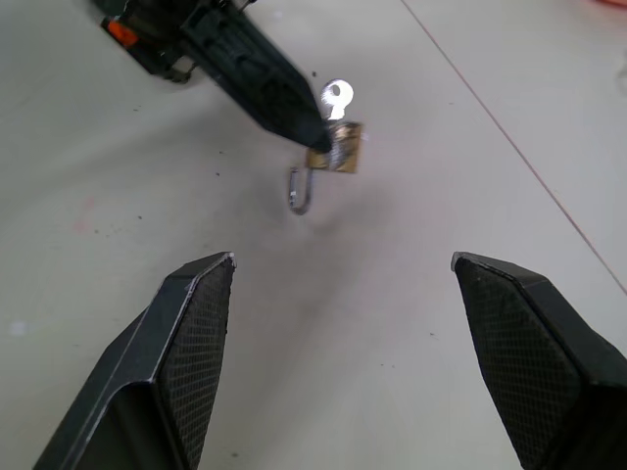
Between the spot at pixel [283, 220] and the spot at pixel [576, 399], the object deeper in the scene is the spot at pixel [283, 220].
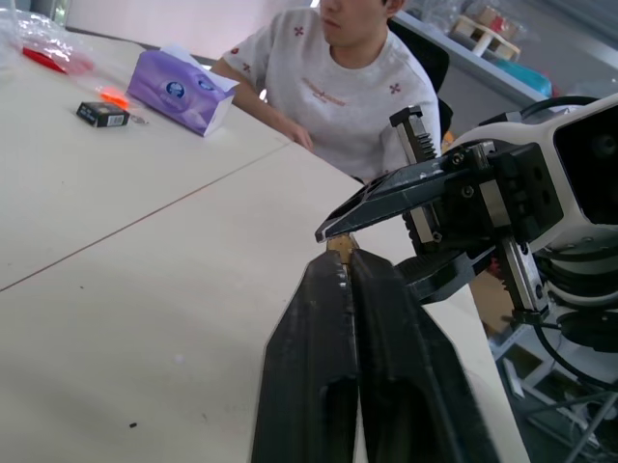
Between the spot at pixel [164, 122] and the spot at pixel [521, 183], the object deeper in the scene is the spot at pixel [164, 122].
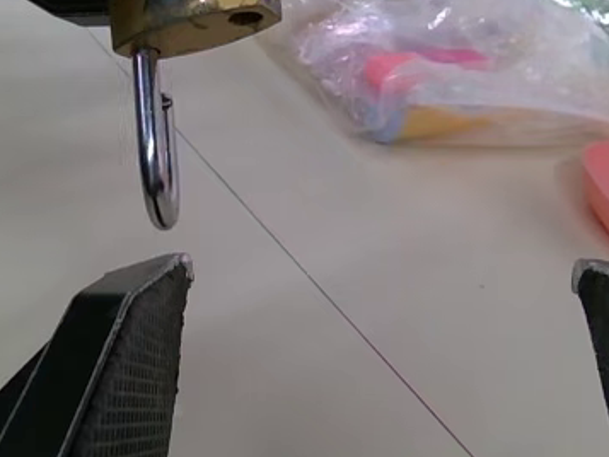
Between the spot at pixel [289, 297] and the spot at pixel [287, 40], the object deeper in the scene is the spot at pixel [287, 40].
